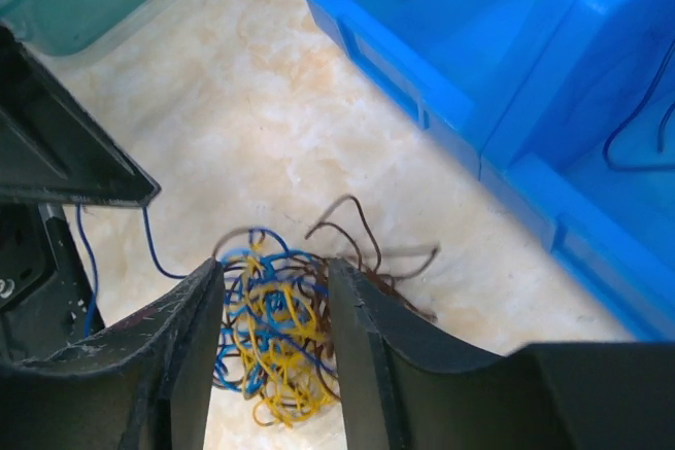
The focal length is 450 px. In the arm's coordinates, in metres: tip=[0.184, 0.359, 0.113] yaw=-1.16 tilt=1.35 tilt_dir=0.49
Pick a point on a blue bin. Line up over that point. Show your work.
Blue bin: at (640, 215)
Where the gripper would land: (347, 326)
Error right in the picture ≈ 0.141 m
Error up in the picture ≈ 0.039 m
Picture right, in the arm's axes = (cos(yaw), sin(yaw)) = (cos(-1.16), sin(-1.16)) = (0.399, -0.917)
Picture up, in the arm's axes = (-sin(yaw), cos(yaw)) = (0.917, 0.399)
Move = error right · picture right + error up · picture up = 0.141 · (0.399, -0.917) + 0.039 · (0.917, 0.399) = (0.092, -0.114) m
Goal = tip + move = (0.184, 0.359) + (0.092, -0.114) = (0.276, 0.245) m
Length of the move = √(0.092² + (-0.114)²) = 0.146 m
Lined up before the move (within 0.02 m)? 0.146 ≥ 0.02, so no
